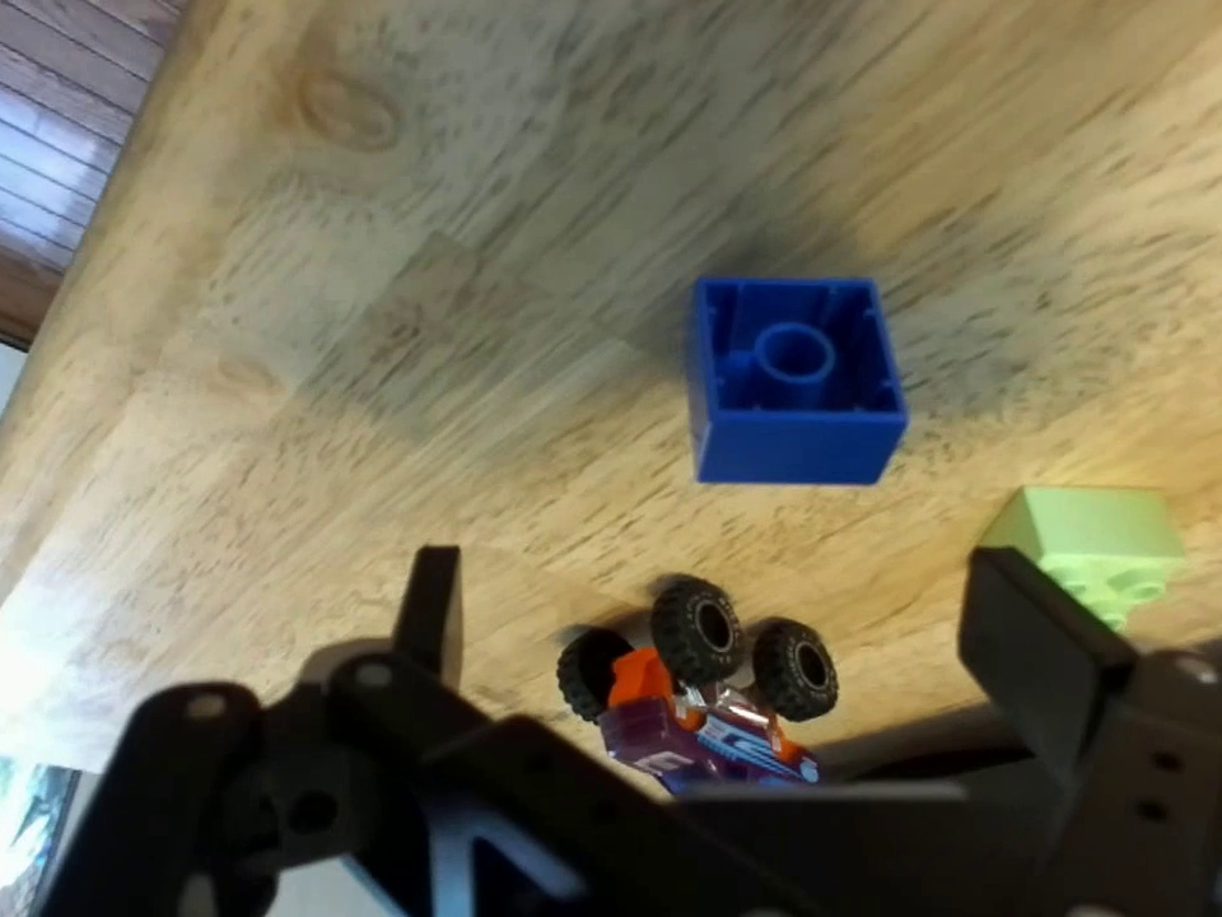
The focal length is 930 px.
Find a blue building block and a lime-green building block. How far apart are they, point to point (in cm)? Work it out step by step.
Blue building block: at (798, 382), depth: about 15.2 cm
Lime-green building block: at (1101, 525), depth: about 21.3 cm
Gap in the image plane: about 9.0 cm
Depth gap = 21.3 - 15.2 = 6.1 cm
Straight-line distance = sqrt(gap in the image plane^2 + depth gap^2) = sqrt(9.0^2 + 6.1^2) = 10.9 cm
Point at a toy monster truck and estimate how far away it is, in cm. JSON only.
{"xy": [695, 732], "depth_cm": 24.9}
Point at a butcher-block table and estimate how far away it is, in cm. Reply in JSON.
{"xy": [294, 420], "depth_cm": 20.5}
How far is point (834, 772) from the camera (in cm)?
37.7
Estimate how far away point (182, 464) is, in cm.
22.0
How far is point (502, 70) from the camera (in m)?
0.135
